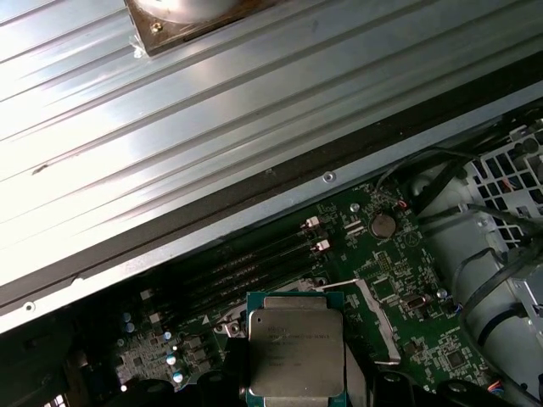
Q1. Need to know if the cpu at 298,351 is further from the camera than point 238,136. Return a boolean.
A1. False

